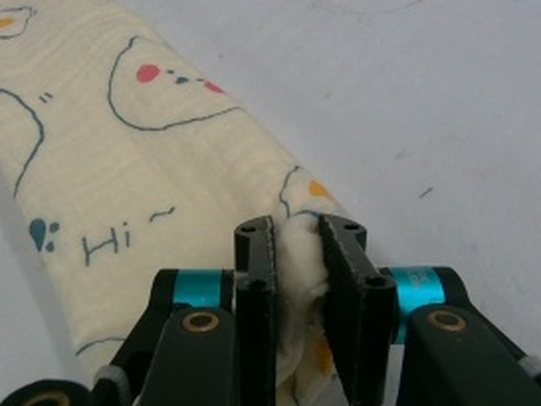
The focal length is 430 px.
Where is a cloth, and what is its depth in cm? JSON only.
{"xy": [141, 163], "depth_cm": 12.4}
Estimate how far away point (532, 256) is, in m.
0.10
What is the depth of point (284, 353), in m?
0.09
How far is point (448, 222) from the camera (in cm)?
11.3
